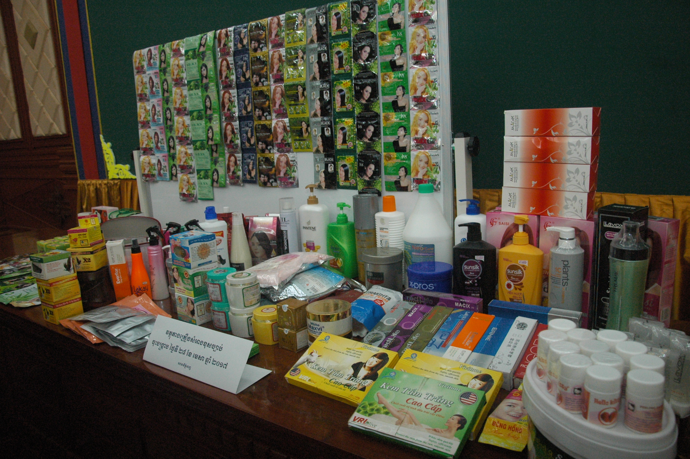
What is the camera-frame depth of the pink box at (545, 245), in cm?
123.1
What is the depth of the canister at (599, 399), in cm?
64.0
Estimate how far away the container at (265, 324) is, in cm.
122.7
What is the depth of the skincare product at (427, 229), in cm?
152.5
